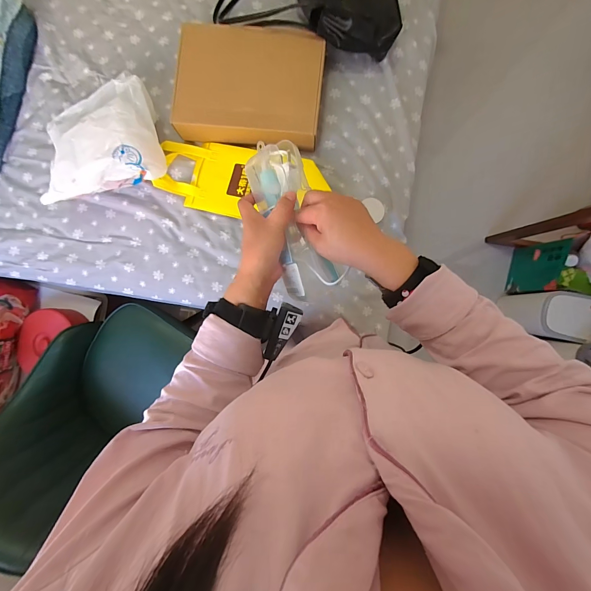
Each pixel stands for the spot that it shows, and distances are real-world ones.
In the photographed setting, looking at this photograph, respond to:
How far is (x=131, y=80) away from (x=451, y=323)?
840 mm

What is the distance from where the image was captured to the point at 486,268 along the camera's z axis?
1318 mm

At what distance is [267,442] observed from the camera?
0.184m

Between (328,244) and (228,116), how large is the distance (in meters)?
0.627

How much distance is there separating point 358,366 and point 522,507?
0.119m

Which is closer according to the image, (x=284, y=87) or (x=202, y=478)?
(x=202, y=478)

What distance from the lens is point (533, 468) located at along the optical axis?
0.554ft

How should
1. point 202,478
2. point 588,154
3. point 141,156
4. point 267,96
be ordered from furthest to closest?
point 588,154
point 267,96
point 141,156
point 202,478

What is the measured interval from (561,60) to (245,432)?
2202mm

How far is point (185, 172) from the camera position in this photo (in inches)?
31.82

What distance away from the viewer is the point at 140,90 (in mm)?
698

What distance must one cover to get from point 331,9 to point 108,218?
2.458 feet

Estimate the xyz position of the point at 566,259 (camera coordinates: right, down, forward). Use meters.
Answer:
(0.897, -0.118, 0.998)

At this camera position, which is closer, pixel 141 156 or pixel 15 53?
pixel 141 156

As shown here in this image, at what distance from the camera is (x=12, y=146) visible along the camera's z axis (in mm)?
835

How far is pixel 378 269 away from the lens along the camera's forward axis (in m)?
0.313

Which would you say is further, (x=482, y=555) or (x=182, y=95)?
(x=182, y=95)

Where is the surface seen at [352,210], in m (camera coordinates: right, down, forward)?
(0.061, -0.090, 0.320)

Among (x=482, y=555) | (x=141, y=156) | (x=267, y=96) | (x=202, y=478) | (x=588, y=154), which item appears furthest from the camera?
(x=588, y=154)

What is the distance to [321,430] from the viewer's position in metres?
0.192

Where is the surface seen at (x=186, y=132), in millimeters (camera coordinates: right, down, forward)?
(-275, -411, 760)

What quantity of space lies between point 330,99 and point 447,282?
71.7cm

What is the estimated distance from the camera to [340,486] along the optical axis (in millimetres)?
165
